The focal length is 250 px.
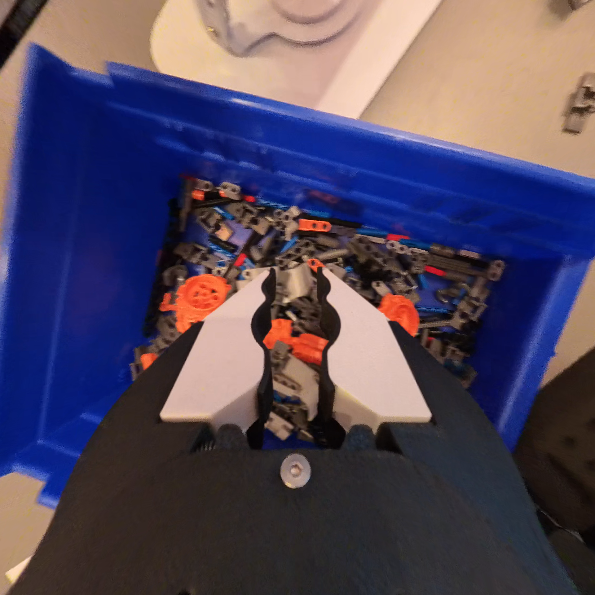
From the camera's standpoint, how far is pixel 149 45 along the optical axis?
0.20 metres

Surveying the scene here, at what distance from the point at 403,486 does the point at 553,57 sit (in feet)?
0.97

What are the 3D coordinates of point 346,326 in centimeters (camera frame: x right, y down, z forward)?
(1.8, 1.1, 9.1)

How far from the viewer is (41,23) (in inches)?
7.93

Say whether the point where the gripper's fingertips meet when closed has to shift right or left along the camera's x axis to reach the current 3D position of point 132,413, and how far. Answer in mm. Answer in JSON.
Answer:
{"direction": "left", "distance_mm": 42}

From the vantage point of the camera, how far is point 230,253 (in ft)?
0.67

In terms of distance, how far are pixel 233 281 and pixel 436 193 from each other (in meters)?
0.14

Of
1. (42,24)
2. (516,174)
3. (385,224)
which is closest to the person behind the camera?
(516,174)

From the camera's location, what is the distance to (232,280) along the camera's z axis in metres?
0.20

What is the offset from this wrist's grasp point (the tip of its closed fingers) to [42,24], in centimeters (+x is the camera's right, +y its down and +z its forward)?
(-20.6, -20.5, 5.0)

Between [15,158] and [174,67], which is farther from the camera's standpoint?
[174,67]

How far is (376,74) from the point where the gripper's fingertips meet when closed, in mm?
165

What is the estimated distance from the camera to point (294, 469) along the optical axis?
0.170ft

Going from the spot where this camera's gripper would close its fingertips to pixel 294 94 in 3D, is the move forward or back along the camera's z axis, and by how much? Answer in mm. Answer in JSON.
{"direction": "forward", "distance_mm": 40}

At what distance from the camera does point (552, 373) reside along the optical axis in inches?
7.91

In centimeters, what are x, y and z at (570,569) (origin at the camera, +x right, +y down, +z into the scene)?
(38.9, 38.7, 35.6)

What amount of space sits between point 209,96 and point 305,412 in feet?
0.65

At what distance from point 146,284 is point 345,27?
0.798 feet

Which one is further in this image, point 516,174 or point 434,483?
point 516,174

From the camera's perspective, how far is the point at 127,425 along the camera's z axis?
61mm

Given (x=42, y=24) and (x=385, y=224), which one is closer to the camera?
(x=385, y=224)

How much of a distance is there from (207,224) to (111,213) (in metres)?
0.06

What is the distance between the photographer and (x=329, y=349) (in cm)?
8.2

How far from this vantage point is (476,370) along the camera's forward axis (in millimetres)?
184

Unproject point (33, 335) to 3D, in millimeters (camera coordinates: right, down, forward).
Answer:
(-147, 21, 139)

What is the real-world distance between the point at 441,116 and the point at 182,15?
0.21 meters

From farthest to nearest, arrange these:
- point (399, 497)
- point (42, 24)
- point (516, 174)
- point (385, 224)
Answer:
point (42, 24) → point (385, 224) → point (516, 174) → point (399, 497)
